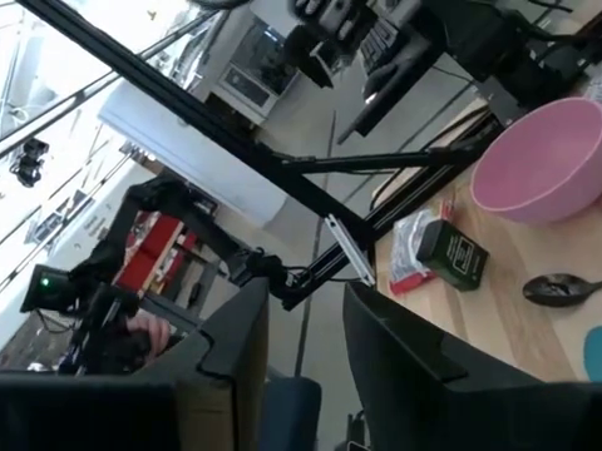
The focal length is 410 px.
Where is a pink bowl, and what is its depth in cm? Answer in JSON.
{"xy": [547, 168], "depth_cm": 48.3}
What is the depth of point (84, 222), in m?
4.474
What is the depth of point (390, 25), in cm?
120.6
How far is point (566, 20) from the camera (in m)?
0.655
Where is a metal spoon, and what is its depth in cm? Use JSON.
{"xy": [554, 290], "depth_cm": 39.2}
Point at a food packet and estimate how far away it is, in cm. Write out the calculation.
Pixel: (410, 274)
Edge pixels: (401, 293), (427, 207)
Size in pixels = √((427 − 401)² + (293 − 207)²) = 90 px
Real size ≈ 14.0 cm
Depth = focal length × real size ÷ size in pixels = 410 × 14.0 ÷ 90 = 63.8 cm
